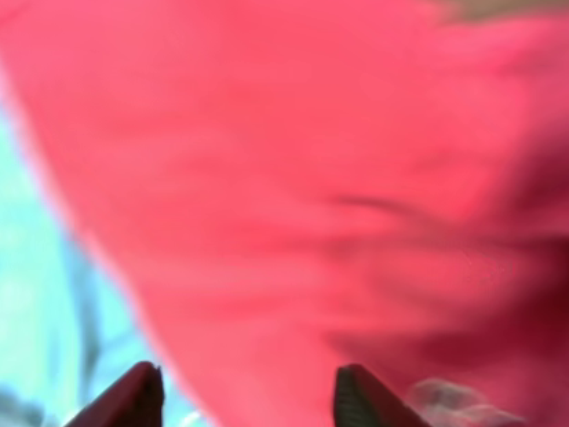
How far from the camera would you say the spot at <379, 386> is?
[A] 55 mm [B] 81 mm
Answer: [B] 81 mm
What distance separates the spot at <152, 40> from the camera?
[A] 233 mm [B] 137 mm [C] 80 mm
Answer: [A] 233 mm
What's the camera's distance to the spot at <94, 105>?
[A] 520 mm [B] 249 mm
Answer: [B] 249 mm
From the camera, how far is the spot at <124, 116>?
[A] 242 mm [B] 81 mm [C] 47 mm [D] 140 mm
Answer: [A] 242 mm
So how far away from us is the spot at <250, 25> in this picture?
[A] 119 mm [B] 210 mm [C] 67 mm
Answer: [B] 210 mm
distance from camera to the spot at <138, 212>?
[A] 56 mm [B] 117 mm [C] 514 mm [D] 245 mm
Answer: [D] 245 mm
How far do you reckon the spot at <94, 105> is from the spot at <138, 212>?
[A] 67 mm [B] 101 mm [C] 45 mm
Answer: [A] 67 mm
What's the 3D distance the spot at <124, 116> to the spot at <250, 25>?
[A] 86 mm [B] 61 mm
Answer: [A] 86 mm
